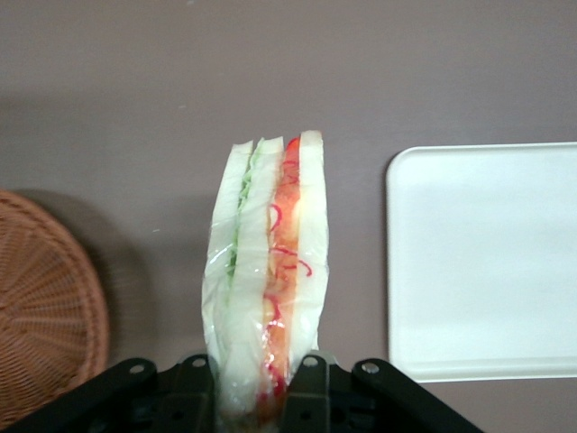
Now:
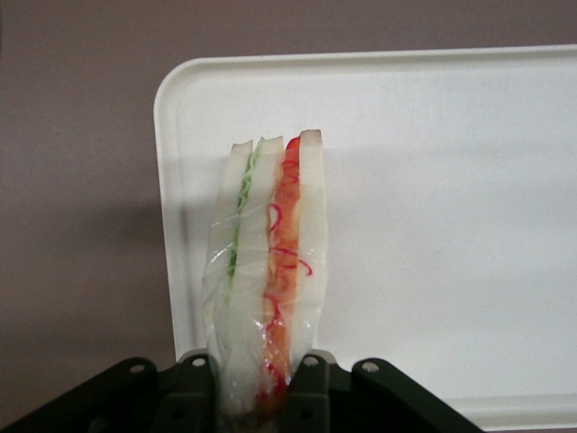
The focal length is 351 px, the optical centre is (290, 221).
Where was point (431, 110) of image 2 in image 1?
[544, 174]
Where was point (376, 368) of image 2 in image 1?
on the gripper
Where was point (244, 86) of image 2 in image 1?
[435, 159]
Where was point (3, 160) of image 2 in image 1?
hidden
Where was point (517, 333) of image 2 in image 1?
out of view
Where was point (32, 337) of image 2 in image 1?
hidden
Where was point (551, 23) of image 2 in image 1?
out of view
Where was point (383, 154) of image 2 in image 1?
[516, 200]
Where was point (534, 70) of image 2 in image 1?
out of view
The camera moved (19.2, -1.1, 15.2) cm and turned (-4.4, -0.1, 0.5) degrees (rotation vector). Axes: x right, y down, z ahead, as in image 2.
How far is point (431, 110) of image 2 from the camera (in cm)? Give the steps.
Match in image 1: (544, 174)
Lens distortion: small
With the camera's turn undone = (544, 174) rotated by (4.4, 0.1, -0.5) degrees = (548, 144)
Shift in x = 548 - 431 = 117 px
Pixels from centre = 548 - 290 = 258 px
Depth = (focal length * move right - pixels from centre * move ahead) / shift = (351 * 19.2 - 258 * 15.2) / 117 = (6739.2 - 3921.6) / 117 = 2817.6 / 117 = 24.1 cm
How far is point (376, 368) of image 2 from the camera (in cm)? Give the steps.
Match in image 1: it moves with the camera, so can't triangulate
Estimated depth ≈ 11.0 cm
